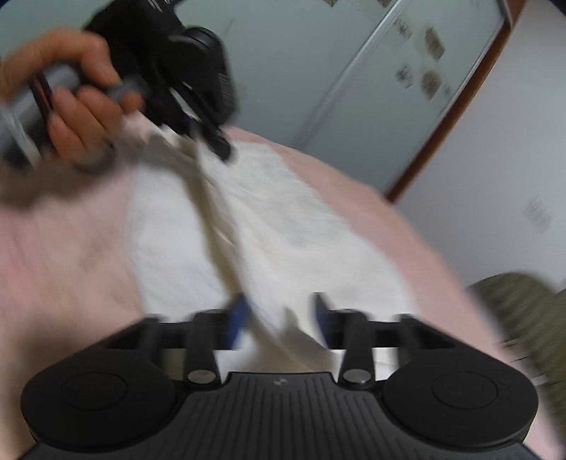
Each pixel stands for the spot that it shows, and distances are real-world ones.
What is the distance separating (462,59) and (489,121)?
0.41 metres

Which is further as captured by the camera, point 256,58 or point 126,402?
point 256,58

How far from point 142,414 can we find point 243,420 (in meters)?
0.02

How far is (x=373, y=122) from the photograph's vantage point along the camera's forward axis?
1.12m

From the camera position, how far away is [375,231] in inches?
22.26

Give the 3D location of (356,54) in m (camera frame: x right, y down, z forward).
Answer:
(0.278, -0.686, 0.789)

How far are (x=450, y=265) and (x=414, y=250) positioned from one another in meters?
0.88

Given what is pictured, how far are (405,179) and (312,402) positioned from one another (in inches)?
67.50

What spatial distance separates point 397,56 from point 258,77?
635mm

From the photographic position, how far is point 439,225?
1358 mm

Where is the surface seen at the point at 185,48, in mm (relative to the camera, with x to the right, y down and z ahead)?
(-65, -130, 139)

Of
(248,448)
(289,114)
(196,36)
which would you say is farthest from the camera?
(289,114)

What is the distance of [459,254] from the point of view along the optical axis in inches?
48.97

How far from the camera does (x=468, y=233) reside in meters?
1.21

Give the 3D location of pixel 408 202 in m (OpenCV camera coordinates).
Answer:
(0.800, -0.225, 1.532)

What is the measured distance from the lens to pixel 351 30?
70.0 centimetres

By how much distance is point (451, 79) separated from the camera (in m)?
1.07

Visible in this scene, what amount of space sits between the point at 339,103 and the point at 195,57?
952mm

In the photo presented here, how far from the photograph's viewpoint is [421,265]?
599mm

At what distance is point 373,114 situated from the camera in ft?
3.52

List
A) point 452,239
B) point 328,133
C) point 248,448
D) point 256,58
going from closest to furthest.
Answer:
point 248,448, point 256,58, point 328,133, point 452,239

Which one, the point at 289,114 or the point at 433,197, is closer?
the point at 289,114

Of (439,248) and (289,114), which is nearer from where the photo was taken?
(289,114)
